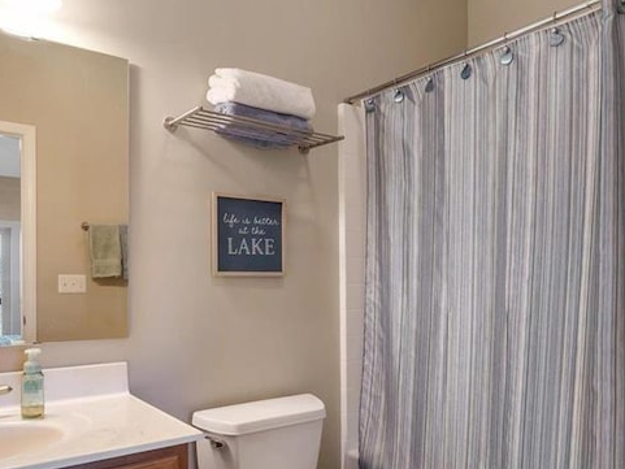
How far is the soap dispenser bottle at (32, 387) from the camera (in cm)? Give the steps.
Edges: (32, 346), (32, 419)
Actual span ≈ 19.0 cm
Span in the image = 419 - 346 = 73 px
Focal length ≈ 530 px
Depth = focal length · actual span / span in the image = 530 · 19.0 / 73 = 137.9 cm
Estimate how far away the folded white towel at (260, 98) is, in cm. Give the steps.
Edges: (207, 87), (315, 103)
Actual span ≈ 35.5 cm
Span in the image = √((315 - 207)² + (103 - 87)²) = 109 px
Depth = focal length · actual span / span in the image = 530 · 35.5 / 109 = 172.6 cm
